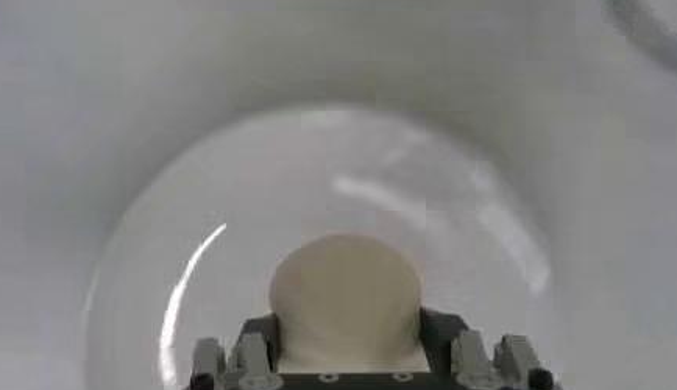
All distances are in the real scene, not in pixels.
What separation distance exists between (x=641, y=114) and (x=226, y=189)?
31.6cm

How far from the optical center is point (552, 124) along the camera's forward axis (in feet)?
1.255

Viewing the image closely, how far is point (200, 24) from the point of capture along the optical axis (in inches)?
13.17

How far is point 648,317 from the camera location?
0.404m

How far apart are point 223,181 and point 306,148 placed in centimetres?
5.7

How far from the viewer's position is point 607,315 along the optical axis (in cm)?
39.7

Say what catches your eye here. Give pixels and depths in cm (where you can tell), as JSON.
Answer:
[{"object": "plate", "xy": [141, 334], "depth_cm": 32.6}, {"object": "bun", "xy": [345, 294]}]

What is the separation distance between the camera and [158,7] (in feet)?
1.082

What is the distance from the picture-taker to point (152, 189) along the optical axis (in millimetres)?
308

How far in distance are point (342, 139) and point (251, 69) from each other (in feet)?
0.251

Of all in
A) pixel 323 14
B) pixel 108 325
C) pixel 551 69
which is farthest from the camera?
pixel 551 69

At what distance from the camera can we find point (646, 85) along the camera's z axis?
0.394 metres

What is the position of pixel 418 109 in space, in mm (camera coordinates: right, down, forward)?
(56, -60, 363)

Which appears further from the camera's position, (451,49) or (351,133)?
(451,49)

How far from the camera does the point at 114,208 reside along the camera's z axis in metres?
0.330

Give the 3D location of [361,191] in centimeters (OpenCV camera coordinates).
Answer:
(1.5, -0.3, 34.8)

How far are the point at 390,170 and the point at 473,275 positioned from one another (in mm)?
96

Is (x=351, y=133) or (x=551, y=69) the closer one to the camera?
(x=351, y=133)
